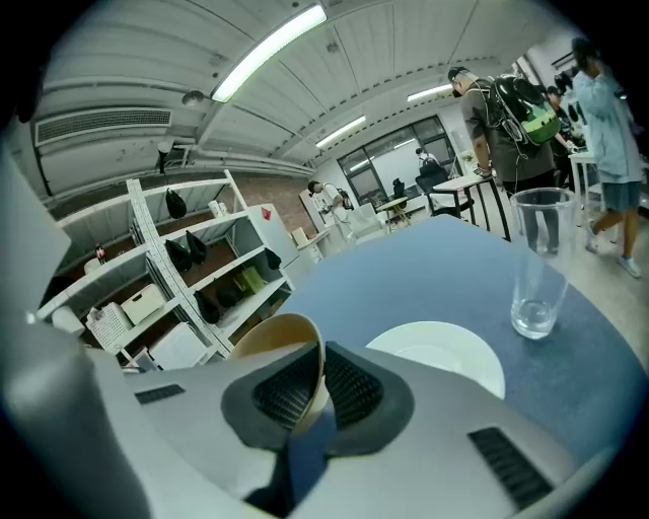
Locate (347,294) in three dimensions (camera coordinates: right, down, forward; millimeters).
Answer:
(55, 71, 355)

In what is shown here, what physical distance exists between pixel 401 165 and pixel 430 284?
16.902 ft

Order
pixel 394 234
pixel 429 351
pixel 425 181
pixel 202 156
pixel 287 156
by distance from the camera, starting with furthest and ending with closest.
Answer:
pixel 287 156 > pixel 425 181 > pixel 202 156 > pixel 394 234 > pixel 429 351

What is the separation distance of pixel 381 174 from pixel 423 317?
17.083ft

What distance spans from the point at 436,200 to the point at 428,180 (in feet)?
1.661

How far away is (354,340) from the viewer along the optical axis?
220 millimetres

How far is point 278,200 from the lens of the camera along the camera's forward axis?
10.163 ft

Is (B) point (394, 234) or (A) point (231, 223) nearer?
(B) point (394, 234)

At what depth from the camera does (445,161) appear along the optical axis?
333.7cm

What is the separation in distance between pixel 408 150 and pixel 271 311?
17.593 ft

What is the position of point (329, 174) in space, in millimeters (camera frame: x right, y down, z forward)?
(165, -2958, 4612)

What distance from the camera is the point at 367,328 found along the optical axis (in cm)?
22.9

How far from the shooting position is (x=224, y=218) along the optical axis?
1.245 m

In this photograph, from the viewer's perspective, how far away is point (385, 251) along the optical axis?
18.47 inches

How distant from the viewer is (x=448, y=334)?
0.136 m

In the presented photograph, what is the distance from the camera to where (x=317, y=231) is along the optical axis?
13.536 feet

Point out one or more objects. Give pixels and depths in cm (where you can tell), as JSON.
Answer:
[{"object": "white plate", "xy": [442, 349], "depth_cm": 13.0}, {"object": "clear drinking glass", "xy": [534, 267]}]

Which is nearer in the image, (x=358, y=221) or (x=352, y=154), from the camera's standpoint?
(x=358, y=221)
